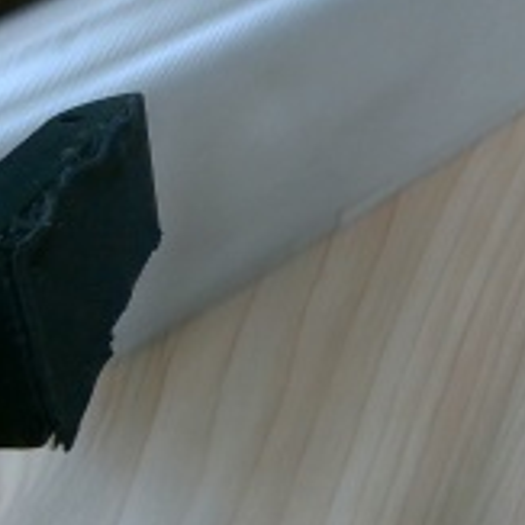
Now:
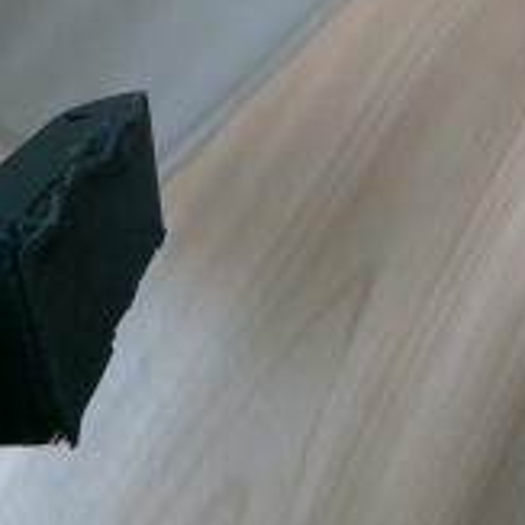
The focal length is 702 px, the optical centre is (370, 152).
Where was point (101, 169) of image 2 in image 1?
on the gripper
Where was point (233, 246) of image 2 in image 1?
out of view
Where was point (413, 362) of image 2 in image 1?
out of view
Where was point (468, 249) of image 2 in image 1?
out of view
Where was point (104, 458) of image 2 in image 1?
out of view
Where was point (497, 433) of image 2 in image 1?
out of view
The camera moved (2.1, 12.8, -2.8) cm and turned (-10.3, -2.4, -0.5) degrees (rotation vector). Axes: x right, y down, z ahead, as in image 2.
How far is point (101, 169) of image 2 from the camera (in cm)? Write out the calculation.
Match in image 1: it moves with the camera, so can't triangulate
Estimated depth ≈ 8.5 cm
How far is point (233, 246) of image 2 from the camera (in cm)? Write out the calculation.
Match in image 1: out of view, so can't triangulate
Estimated depth ≈ 16.0 cm
